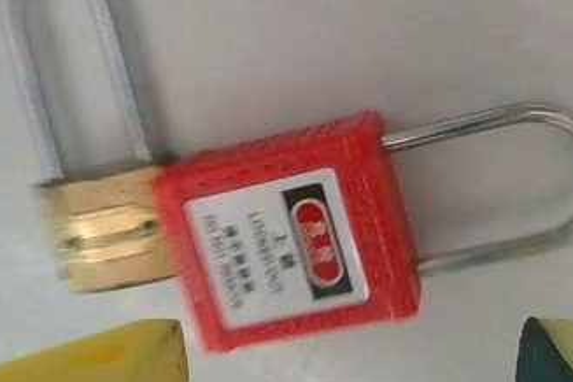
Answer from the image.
Prompt: Tapping the red padlock @ (x=288, y=232) on its right side as the camera sees it: will that move the red padlock @ (x=288, y=232) away from the brass padlock @ (x=109, y=240)?
Response: no

Prompt: If the image were mirrored left-to-right, which side would the red padlock @ (x=288, y=232) be on relative to the brass padlock @ (x=109, y=240), left or right?
Response: left

